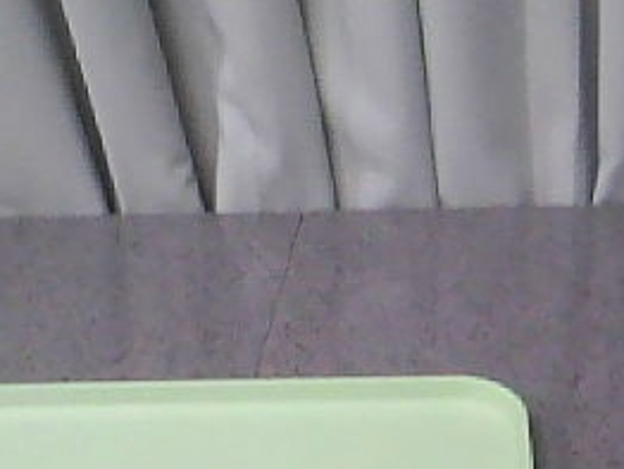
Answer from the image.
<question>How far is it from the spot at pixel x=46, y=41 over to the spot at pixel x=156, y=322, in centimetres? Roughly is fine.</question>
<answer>Just about 21 centimetres.</answer>
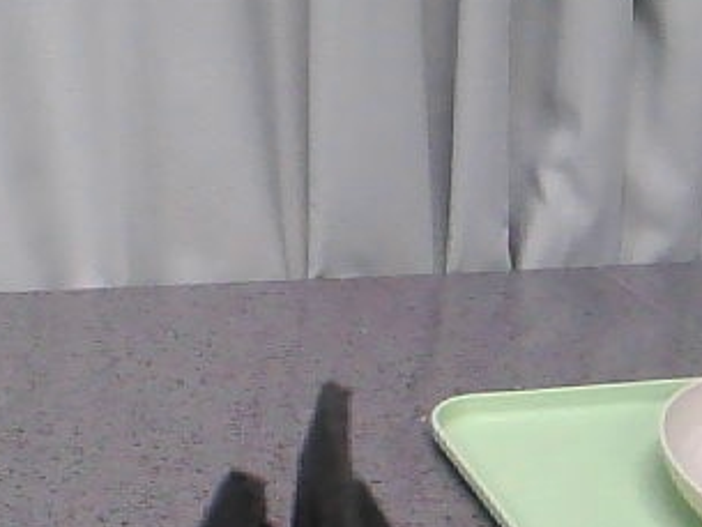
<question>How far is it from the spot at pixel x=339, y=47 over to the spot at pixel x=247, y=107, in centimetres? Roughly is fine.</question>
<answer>Just about 7 centimetres.</answer>
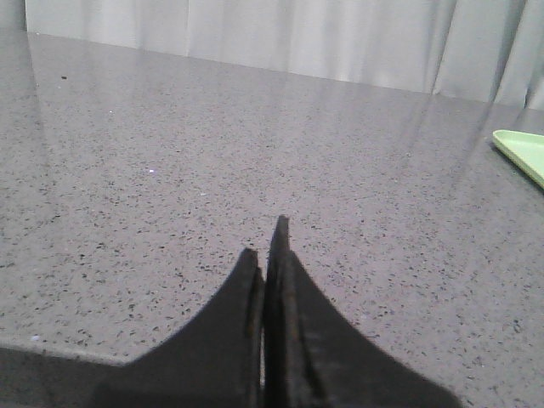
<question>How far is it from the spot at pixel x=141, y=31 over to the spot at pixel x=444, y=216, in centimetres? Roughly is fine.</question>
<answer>Just about 62 centimetres.</answer>
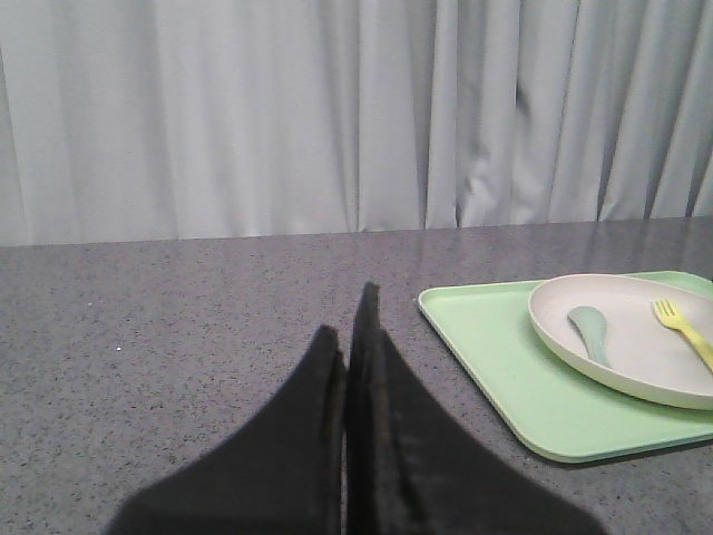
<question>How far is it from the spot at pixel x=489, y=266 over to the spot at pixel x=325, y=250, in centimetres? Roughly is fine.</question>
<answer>Just about 22 centimetres.</answer>
